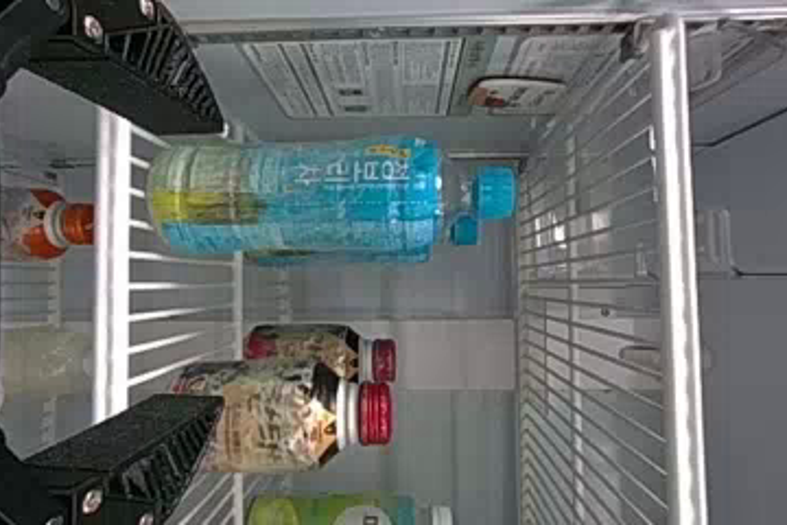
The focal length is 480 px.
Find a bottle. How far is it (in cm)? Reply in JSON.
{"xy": [47, 224], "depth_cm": 41.9}
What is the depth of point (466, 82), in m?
0.36
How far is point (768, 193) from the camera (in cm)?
43.0
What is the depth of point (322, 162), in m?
0.26
